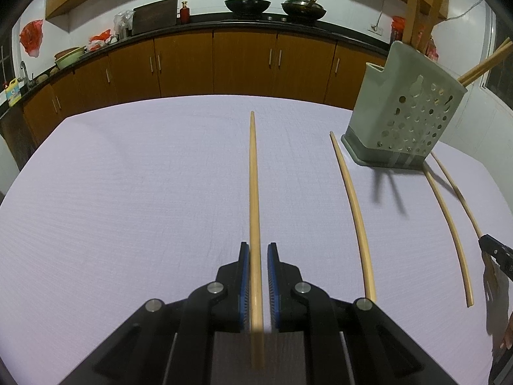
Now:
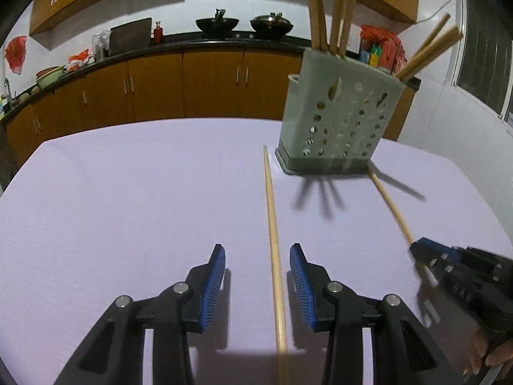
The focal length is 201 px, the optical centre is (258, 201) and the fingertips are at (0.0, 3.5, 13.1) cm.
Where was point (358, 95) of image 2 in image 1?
[432, 94]
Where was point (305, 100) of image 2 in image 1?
[390, 92]
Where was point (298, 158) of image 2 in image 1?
[372, 149]
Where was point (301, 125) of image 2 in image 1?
[381, 117]
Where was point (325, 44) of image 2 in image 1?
[413, 41]
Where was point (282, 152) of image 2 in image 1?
[353, 140]
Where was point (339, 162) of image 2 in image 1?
[404, 157]
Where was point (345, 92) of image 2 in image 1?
[423, 90]
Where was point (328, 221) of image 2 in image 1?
[404, 217]
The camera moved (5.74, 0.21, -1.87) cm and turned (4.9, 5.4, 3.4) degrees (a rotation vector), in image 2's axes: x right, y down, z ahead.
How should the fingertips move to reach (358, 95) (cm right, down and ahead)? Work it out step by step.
Match in image 1: (432, 94)
Lens distortion: too large to triangulate
Estimated depth ≈ 17.1 cm
Right of the camera ≈ 10.5 cm
Down from the camera ≈ -11.2 cm
From the fingertips = (right, down, depth) − fingertips = (10.5, -11.2, 17.1) − (0.0, 3.5, 13.1) = (10.5, -14.7, 4.0) cm
Would the fingertips close on that exact spot? no
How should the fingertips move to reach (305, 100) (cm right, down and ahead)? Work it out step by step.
Match in image 1: (390, 92)
Lens distortion: too large to triangulate
Estimated depth ≈ 17.3 cm
Right of the camera ≈ 4.6 cm
Down from the camera ≈ -9.8 cm
From the fingertips = (right, down, depth) − fingertips = (4.6, -9.8, 17.3) − (0.0, 3.5, 13.1) = (4.6, -13.3, 4.2) cm
Would the fingertips close on that exact spot? no
